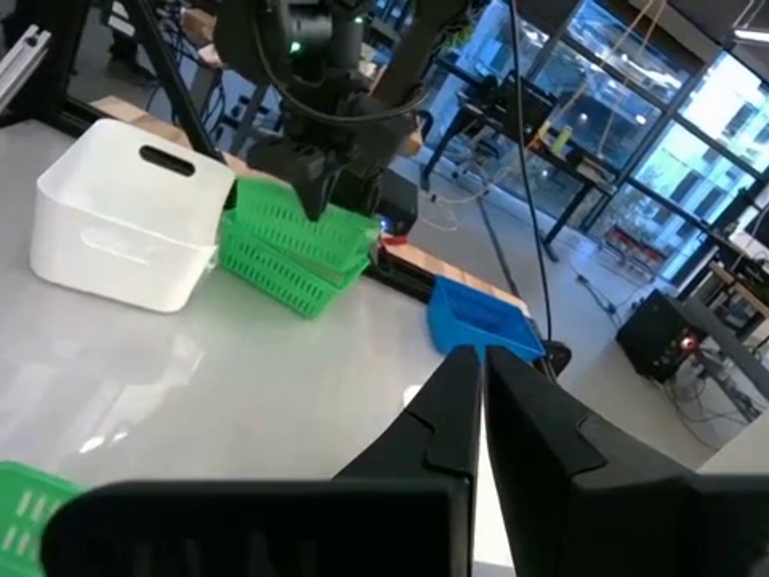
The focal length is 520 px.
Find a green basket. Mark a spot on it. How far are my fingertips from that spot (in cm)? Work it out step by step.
Where the fingertips would meet: pixel (490, 376), depth ≈ 10.9 cm
Green basket: pixel (329, 241), depth ≈ 54.0 cm
Ahead = object depth - fingertip depth = 54.0 - 10.9 = 43.1 cm
Right of the fingertips ≈ -12.5 cm
Down from the fingertips ≈ -6.6 cm
Straight-line distance = √(ahead² + right² + down²) = √(43.1² + (-12.5)² + (-6.6)²) = 45.4 cm
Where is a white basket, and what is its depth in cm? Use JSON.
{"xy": [130, 197], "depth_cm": 56.2}
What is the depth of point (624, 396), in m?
3.011
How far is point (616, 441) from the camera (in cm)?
6.5
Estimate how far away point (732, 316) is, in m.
3.662
